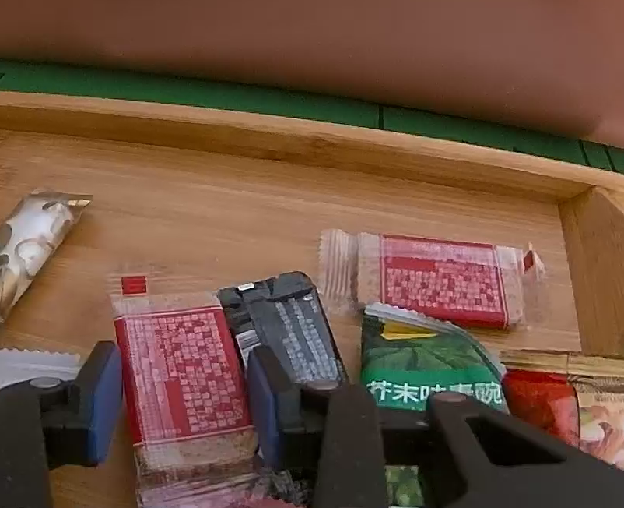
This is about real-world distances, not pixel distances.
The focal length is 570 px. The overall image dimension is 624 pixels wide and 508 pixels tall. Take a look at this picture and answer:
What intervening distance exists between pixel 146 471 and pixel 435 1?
0.283 meters

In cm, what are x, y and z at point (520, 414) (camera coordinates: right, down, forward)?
(6.2, 4.6, 15.7)

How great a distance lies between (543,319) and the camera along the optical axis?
20.8 centimetres

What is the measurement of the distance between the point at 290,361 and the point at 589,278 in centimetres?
12.8

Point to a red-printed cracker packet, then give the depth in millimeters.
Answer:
(185, 384), 142 millimeters

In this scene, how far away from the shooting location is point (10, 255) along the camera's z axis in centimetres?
19.0

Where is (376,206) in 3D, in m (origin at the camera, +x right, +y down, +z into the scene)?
(0.027, -0.019, 0.239)

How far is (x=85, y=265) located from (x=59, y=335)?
0.107ft

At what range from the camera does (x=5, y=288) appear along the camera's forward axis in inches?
7.17

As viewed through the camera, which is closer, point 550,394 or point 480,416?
point 480,416

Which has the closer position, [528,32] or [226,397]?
[226,397]

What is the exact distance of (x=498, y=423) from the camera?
3.46 inches

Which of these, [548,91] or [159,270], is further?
[548,91]

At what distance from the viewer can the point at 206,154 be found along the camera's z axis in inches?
9.93

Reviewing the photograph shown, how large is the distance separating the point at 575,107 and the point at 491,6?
0.246ft

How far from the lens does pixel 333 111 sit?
0.300 m

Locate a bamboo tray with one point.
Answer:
(271, 142)

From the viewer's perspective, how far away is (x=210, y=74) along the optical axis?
1.001ft

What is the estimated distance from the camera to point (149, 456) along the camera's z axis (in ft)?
0.414
